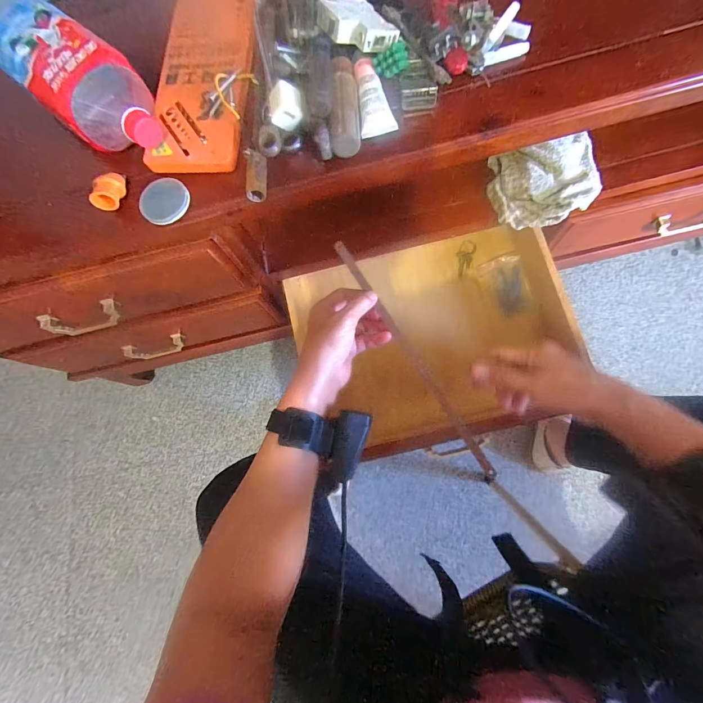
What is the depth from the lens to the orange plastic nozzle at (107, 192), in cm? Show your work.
Edges: (110, 172), (110, 212)
Real span parallel to the image plane ≈ 4.2 cm
Apparent span = 212 - 172 = 40 px
Focal length ≈ 350 px
Distance from the camera = focal length × real span / apparent span = 350 × 4.2 / 40 = 36.8 cm
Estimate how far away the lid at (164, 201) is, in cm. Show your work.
Edges: (138, 201), (190, 201)
Real span parallel to the image plane ≈ 5.6 cm
Apparent span = 190 - 138 = 52 px
Distance from the camera = focal length × real span / apparent span = 350 × 5.6 / 52 = 37.7 cm
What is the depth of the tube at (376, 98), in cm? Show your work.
Edges: (358, 57), (383, 135)
Real span parallel to the image plane ≈ 8.6 cm
Apparent span = √((383 - 358)² + (135 - 57)²) = 82 px
Distance from the camera = focal length × real span / apparent span = 350 × 8.6 / 82 = 36.7 cm
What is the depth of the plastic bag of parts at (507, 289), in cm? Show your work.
Edges: (495, 257), (515, 315)
Real span parallel to the image plane ≈ 11.3 cm
Apparent span = √((515 - 495)² + (315 - 257)²) = 61 px
Distance from the camera = focal length × real span / apparent span = 350 × 11.3 / 61 = 64.8 cm
